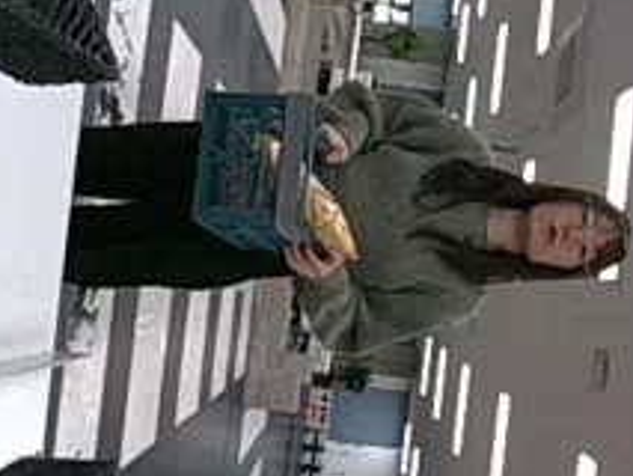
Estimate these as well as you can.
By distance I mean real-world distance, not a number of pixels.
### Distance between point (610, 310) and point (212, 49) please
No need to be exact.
301 cm.

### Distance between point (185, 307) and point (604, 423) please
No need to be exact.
273 cm.

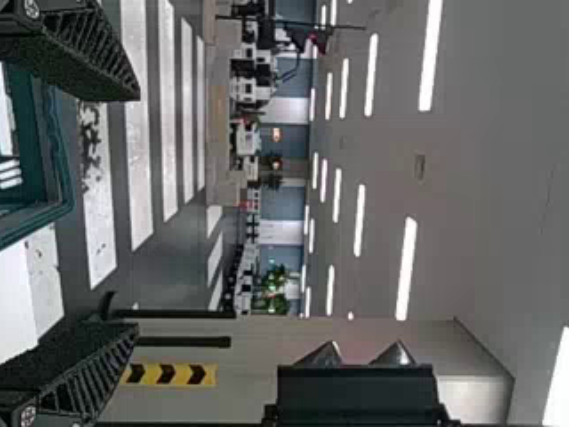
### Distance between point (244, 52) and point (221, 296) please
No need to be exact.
558 cm.

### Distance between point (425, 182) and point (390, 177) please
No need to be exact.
114 cm.

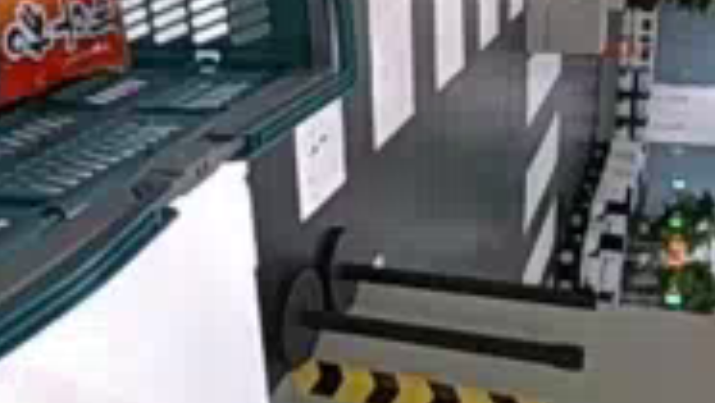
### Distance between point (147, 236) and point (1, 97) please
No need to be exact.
12 cm.

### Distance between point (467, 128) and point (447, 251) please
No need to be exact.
73 cm.

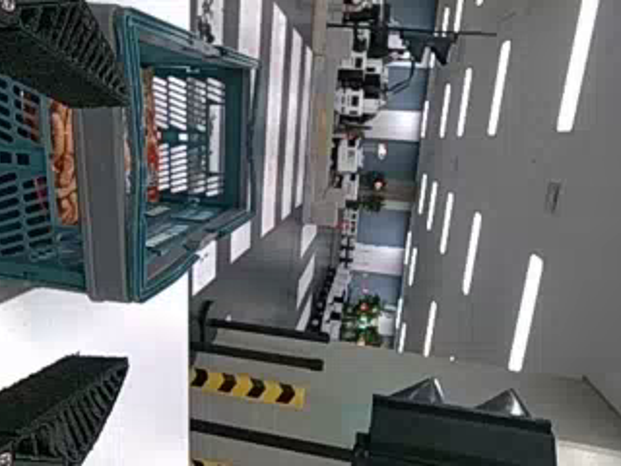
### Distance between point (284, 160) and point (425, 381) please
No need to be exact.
341 cm.

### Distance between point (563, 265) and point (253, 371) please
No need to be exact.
269 cm.

